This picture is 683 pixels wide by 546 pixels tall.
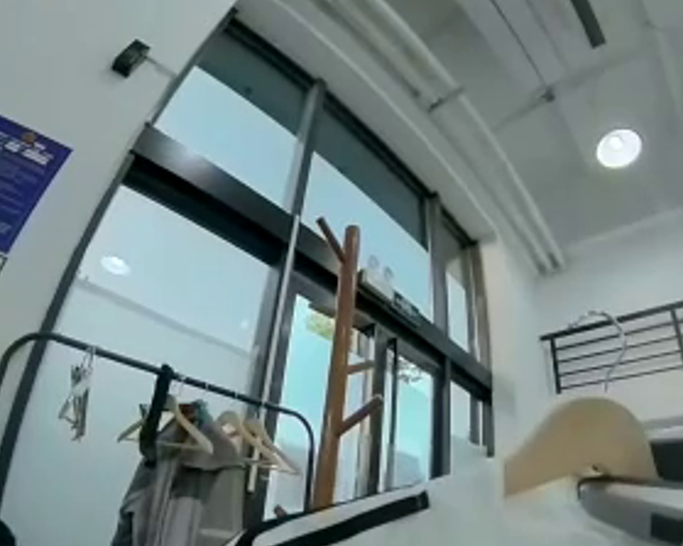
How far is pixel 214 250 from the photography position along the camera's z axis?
184.6 centimetres

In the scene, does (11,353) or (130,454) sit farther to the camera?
(130,454)

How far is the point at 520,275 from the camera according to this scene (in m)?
4.981

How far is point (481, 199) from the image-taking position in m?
4.445

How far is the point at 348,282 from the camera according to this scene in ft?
2.231

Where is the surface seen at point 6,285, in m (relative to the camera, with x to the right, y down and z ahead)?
(-0.895, -0.033, 0.798)

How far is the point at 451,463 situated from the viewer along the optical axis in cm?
267.1

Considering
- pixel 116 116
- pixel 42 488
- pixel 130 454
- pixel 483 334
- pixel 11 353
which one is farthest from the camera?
pixel 483 334

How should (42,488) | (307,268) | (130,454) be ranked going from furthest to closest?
(307,268), (130,454), (42,488)

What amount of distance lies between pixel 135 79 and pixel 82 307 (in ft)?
3.171

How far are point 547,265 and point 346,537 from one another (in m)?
6.112

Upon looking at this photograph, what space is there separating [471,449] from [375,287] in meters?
1.966

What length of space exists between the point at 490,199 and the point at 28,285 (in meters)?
4.724

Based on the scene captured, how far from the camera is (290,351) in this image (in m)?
1.904

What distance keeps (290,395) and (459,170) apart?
3.336 m

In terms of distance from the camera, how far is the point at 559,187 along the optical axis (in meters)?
5.603

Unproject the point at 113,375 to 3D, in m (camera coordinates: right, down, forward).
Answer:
(-0.847, 0.338, 1.186)

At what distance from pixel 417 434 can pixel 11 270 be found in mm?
2541

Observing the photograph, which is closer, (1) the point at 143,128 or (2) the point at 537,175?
(1) the point at 143,128

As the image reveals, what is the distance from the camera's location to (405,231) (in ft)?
11.905

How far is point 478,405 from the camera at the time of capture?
11.811 feet

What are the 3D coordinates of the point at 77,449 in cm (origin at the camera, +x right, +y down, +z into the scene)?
(-91.4, 54.8, 97.5)

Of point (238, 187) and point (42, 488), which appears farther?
point (238, 187)
